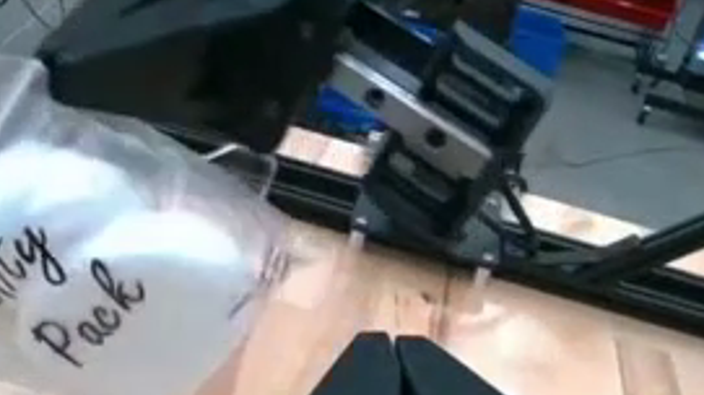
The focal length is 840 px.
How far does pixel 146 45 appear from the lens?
7.26 inches

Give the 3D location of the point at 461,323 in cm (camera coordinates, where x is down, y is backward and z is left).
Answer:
(9.5, -63.5, -8.2)

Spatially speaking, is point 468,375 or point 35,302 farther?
point 35,302

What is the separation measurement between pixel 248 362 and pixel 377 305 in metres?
0.129

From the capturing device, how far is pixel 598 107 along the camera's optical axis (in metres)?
3.900

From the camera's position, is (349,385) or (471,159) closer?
(349,385)

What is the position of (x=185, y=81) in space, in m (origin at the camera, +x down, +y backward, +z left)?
(-0.028, -0.202, 0.040)

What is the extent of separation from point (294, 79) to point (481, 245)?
1.633 feet

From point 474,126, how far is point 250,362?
343 mm

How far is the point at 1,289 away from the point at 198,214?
0.156ft

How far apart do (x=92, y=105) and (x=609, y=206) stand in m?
2.960

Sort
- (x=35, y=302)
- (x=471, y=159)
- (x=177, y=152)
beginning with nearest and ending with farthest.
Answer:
1. (x=35, y=302)
2. (x=177, y=152)
3. (x=471, y=159)

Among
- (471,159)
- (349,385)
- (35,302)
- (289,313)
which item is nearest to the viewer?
(349,385)

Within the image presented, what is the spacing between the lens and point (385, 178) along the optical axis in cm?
25.3

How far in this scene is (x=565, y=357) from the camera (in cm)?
62.5

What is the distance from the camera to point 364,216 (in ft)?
2.304

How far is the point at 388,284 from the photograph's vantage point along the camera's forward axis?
66.0 cm

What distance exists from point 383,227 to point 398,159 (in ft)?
1.473

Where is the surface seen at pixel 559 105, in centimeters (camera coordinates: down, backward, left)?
(-40.8, -381.2, -92.3)

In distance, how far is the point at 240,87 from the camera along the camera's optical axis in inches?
8.75

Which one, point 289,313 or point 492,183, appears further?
point 289,313

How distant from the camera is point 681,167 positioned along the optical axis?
3.466 m

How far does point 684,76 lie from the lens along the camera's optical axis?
399.0 centimetres
